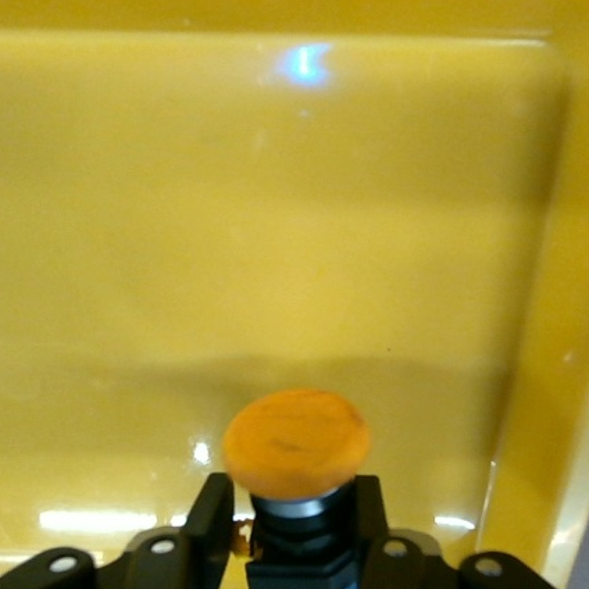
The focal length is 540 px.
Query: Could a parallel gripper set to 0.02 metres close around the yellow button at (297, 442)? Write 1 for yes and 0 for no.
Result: 0
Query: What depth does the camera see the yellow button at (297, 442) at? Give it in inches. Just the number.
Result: 5.6
